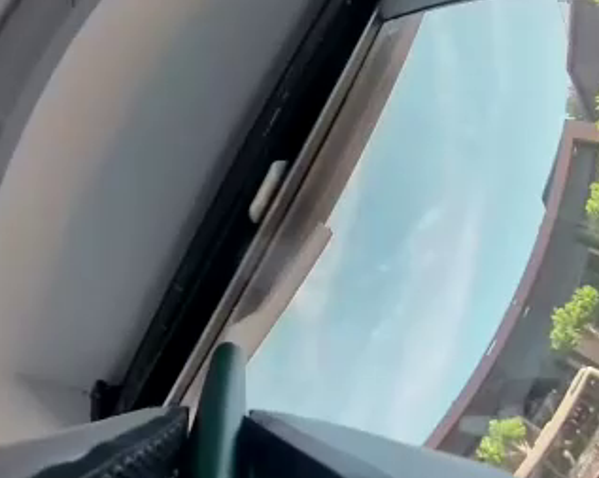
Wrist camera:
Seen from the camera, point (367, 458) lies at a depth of 7cm.
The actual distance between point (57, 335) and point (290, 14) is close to 63cm.
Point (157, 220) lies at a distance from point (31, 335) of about 27cm.
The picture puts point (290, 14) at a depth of 42cm.
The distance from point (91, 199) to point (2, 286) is 19cm.
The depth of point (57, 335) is 32cm.
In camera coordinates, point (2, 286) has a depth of 26cm.
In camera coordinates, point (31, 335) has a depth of 30cm.
